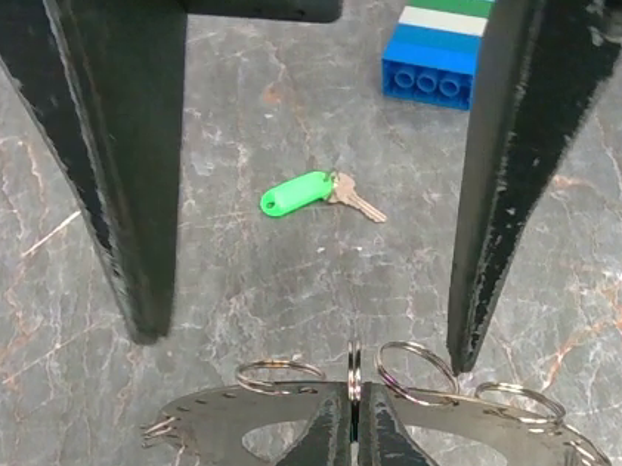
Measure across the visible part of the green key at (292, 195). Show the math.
Physical span ≈ 5.0 cm
Edges: (261, 208), (332, 179)
Span in pixels = sqrt((332 - 261)^2 + (208 - 179)^2) = 77 px
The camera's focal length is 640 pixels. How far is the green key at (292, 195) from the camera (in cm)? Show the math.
Depth = focal length * physical span / span in pixels = 640 * 5.0 / 77 = 41.6 cm
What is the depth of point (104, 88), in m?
0.108
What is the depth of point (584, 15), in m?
0.091
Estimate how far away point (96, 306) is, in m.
0.386
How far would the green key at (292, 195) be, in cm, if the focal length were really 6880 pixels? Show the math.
Depth = focal length * physical span / span in pixels = 6880 * 5.0 / 77 = 446.8 cm
